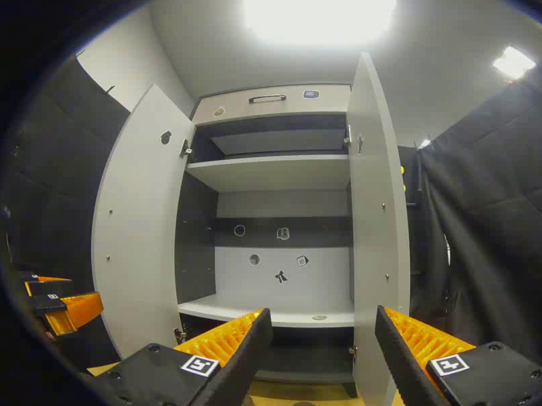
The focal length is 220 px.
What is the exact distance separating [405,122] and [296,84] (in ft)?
3.954

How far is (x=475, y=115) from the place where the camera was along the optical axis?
23.99 inches

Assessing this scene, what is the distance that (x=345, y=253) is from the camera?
2.200 feet

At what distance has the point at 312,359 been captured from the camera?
1.486ft

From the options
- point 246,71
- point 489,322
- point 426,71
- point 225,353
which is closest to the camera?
point 225,353

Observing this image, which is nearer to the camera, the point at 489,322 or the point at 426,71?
the point at 489,322

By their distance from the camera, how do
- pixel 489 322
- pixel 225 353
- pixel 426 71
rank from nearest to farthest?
pixel 225 353 → pixel 489 322 → pixel 426 71

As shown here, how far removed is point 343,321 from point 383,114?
1.494 ft

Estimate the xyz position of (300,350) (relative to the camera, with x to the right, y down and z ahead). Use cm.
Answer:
(5.9, 52.1, 52.4)

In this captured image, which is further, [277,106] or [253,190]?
[253,190]

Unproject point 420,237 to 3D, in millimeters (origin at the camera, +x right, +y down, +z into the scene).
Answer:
(833, 210, 981)

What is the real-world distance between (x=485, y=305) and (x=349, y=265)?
27.59 inches

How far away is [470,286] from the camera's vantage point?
1.952ft

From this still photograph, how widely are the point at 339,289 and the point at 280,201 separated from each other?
40.9 centimetres

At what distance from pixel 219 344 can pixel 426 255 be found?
1229mm

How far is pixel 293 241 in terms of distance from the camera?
0.723 meters

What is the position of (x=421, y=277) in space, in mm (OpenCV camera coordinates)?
(804, 463, 896)

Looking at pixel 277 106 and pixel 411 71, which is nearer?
pixel 277 106

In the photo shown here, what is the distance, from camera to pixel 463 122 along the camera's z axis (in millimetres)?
709

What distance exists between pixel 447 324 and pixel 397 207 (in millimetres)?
1144

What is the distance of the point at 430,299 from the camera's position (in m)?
0.815

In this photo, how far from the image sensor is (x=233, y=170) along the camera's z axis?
0.634 meters

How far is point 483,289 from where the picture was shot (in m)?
0.503
